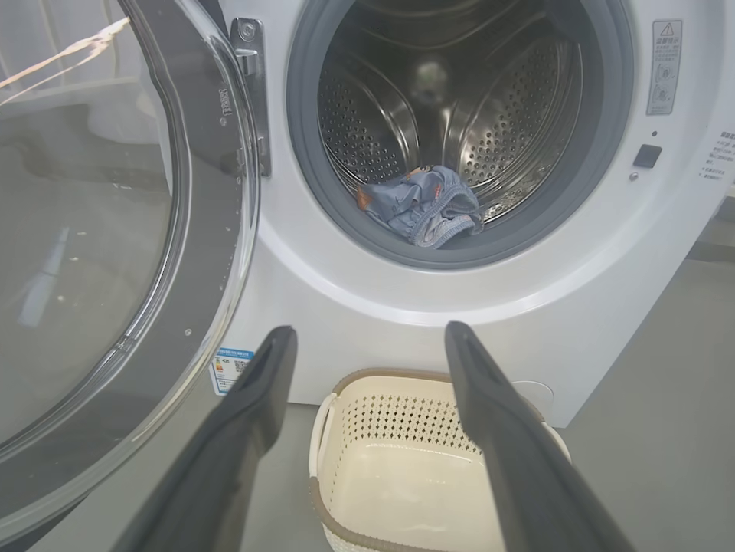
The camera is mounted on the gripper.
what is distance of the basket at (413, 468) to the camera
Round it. 22 inches
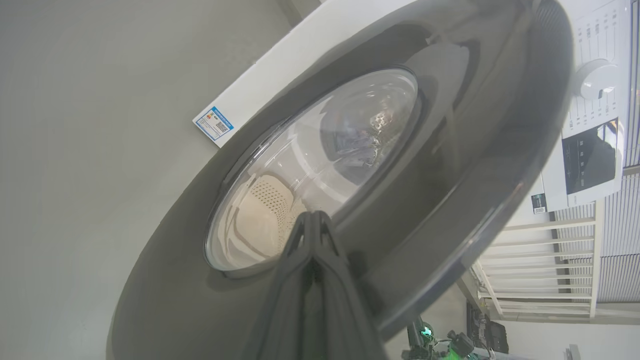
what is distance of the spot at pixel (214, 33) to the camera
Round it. 31 inches
